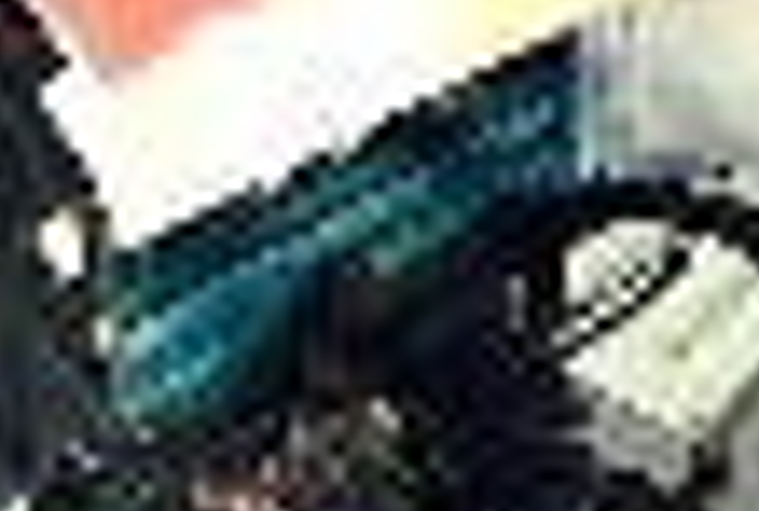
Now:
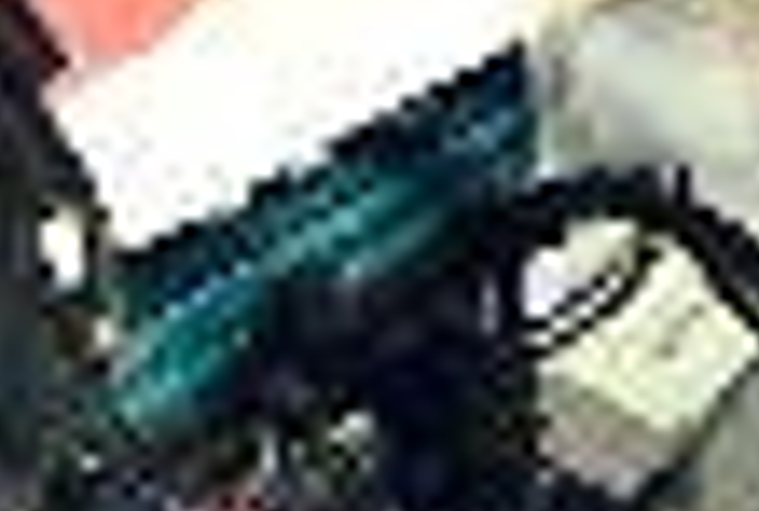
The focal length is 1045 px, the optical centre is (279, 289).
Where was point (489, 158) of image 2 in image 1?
[527, 149]
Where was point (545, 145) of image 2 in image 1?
[586, 135]
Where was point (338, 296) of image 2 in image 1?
[366, 285]
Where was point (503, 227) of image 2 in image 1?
[533, 222]
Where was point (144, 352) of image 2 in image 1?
[147, 347]
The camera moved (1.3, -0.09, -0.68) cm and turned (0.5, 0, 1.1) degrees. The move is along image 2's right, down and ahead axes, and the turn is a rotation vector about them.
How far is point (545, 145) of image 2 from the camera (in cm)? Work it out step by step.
Match in image 1: (586, 135)
Lens distortion: too large to triangulate
Estimated depth ≈ 53.0 cm
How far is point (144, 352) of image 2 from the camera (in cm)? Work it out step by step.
Match in image 1: (147, 347)
Lens distortion: small
Corrected for the turn = (147, 347) rotated by (-0.5, 0, -1.1) degrees = (148, 359)
Parallax in y = 359 - 352 = 7 px, too small to triangulate
Estimated depth ≈ 42.7 cm
